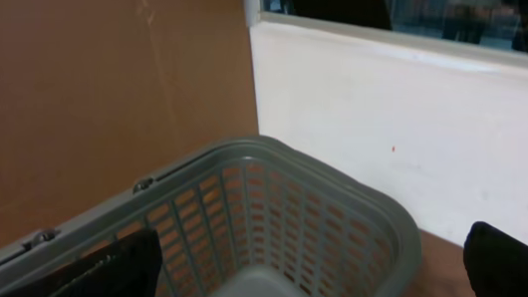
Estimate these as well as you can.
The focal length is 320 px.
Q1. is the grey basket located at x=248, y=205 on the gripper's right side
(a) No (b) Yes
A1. (a) No

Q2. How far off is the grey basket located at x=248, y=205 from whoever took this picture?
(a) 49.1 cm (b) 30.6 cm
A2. (a) 49.1 cm

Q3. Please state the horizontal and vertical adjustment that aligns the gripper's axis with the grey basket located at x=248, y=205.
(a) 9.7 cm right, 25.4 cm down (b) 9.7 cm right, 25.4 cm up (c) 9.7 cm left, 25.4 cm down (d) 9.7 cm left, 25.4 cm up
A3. (c) 9.7 cm left, 25.4 cm down

